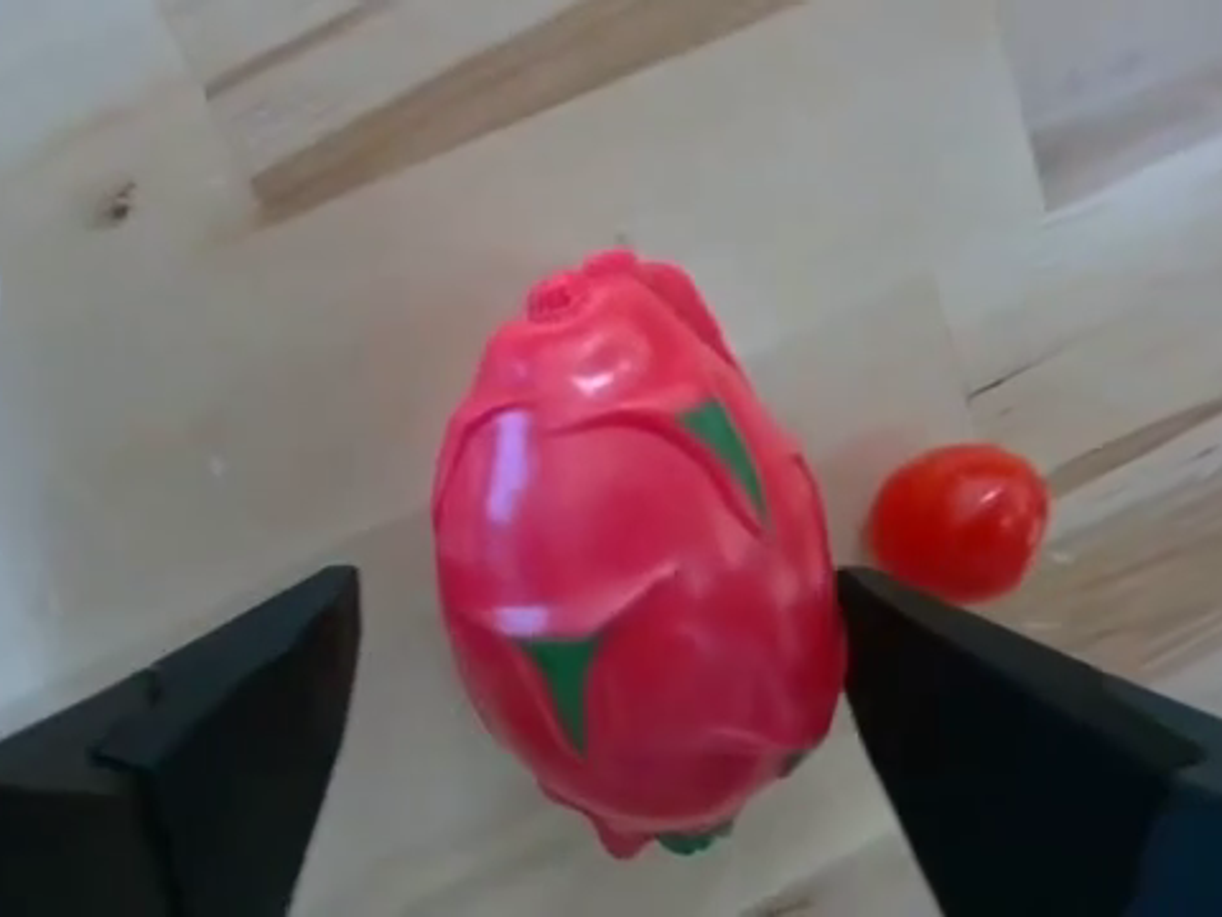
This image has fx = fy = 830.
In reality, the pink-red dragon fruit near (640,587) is 5 cm wide.
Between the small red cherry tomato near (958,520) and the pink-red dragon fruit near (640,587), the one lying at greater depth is the small red cherry tomato.
